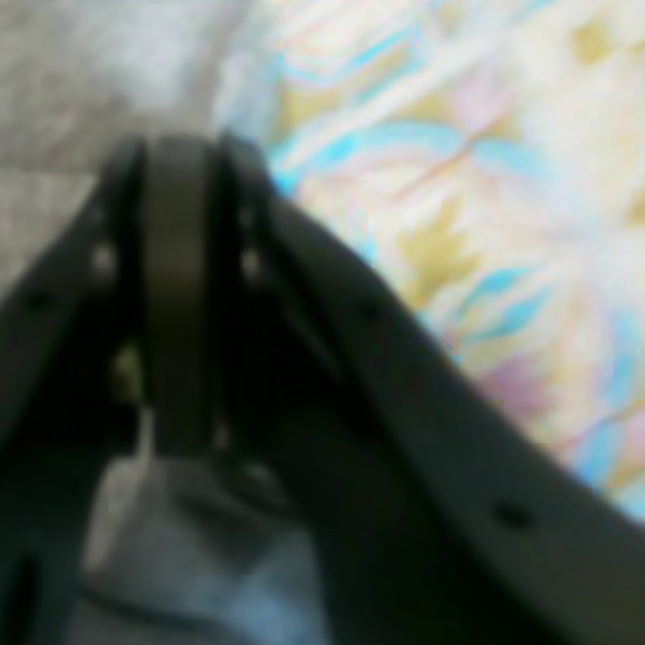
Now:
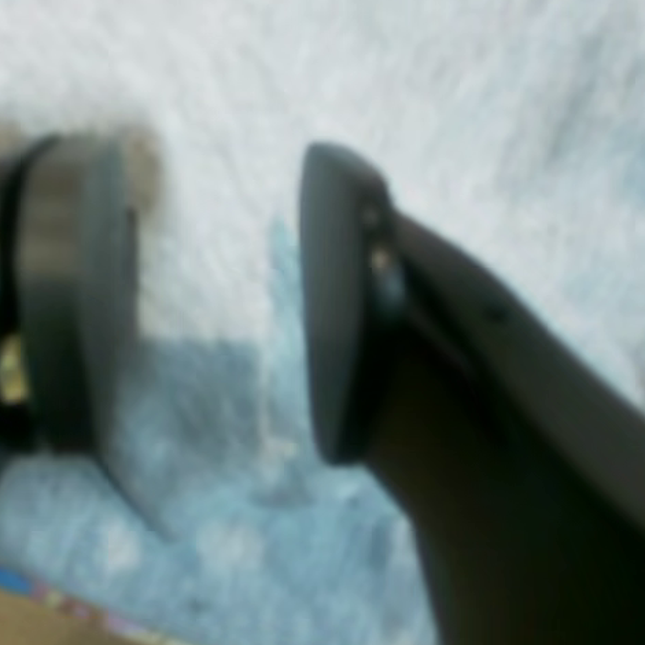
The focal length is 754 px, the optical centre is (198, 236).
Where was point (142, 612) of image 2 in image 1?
out of view
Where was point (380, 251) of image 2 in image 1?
on the gripper
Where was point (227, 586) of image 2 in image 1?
out of view
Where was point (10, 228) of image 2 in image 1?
on the gripper
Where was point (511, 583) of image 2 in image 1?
on the gripper
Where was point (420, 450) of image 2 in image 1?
on the gripper
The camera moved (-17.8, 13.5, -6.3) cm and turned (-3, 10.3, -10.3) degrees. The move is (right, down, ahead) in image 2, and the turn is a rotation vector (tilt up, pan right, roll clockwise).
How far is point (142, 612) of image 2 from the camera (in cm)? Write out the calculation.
Same point in image 1: out of view, so can't triangulate
Estimated depth ~ 19.4 cm
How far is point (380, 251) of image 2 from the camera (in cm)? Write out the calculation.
Same point in image 1: it moves with the camera, so can't triangulate
Estimated depth ~ 8.7 cm
